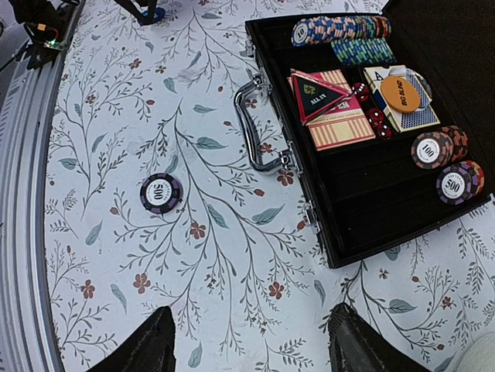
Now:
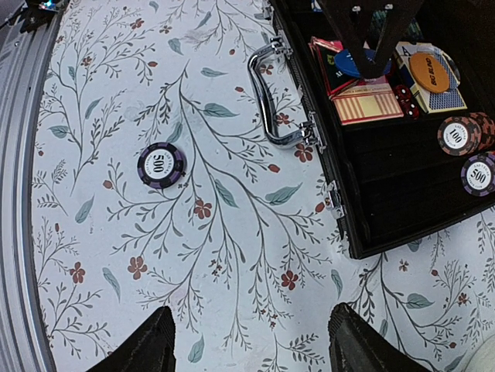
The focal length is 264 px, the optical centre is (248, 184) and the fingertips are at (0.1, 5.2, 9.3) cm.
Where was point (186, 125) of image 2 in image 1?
[181, 157]
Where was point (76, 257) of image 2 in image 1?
[86, 275]
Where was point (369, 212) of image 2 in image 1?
[346, 227]
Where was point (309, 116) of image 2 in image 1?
[288, 145]
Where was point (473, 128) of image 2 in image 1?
[445, 141]
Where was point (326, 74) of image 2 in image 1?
[302, 103]
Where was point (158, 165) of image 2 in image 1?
[157, 193]
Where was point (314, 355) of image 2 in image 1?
[303, 358]
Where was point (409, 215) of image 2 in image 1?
[385, 227]
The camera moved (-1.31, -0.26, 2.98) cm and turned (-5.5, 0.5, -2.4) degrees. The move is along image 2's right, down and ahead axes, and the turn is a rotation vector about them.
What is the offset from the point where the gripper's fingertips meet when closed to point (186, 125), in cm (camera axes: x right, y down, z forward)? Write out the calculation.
Same point in image 1: (181, 157)
Lens distortion: small
With the camera's turn undone = (181, 157) rotated by (5.5, -0.5, 2.4) degrees = (179, 128)
Parallax in x = 179 − 186 = -7 px, too small to triangulate
Estimated depth ≈ 22.7 cm
Right of the camera ≈ -5.6 cm
Down from the camera ≈ -5.3 cm
Offset = (right, down, depth) − fingertips = (-5.6, -5.3, 22.7) − (0.1, 5.2, 9.3) = (-5.7, -10.5, 13.4) cm
Between the fingers? no
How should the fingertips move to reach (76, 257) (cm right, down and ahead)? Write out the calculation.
Same point in image 1: (86, 275)
Lens distortion: too large to triangulate
Estimated depth ≈ 19.7 cm
Right of the camera ≈ -15.6 cm
Down from the camera ≈ 6.6 cm
Offset = (right, down, depth) − fingertips = (-15.6, 6.6, 19.7) − (0.1, 5.2, 9.3) = (-15.7, 1.4, 10.4) cm
Between the fingers? no
